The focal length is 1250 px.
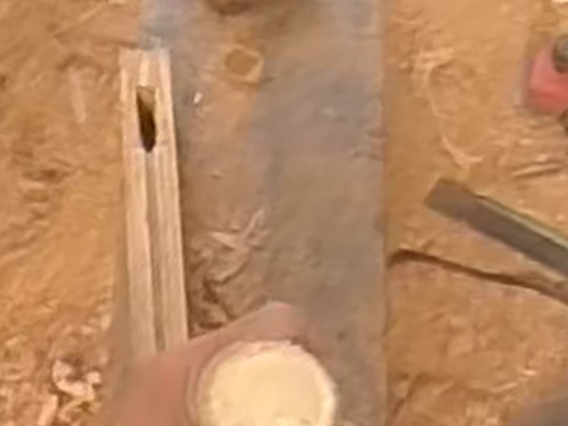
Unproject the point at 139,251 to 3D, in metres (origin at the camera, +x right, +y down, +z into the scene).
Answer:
(-0.088, 0.023, 0.755)

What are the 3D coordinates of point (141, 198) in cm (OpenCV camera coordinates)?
(-8.9, -0.9, 77.2)

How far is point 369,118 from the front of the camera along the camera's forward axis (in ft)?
2.91

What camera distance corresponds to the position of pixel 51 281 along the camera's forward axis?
1213 mm

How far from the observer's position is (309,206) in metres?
0.85

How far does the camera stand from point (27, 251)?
123.7cm

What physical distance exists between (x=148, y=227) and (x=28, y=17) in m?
0.77

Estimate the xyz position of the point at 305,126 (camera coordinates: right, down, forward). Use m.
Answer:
(0.014, -0.060, 0.878)

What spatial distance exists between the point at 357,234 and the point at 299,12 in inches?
7.34

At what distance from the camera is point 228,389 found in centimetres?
41.2

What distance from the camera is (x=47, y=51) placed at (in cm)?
142.6

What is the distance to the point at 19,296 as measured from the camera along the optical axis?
1.21m

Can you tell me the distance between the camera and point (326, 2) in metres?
0.93

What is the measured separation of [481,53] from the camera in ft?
5.41
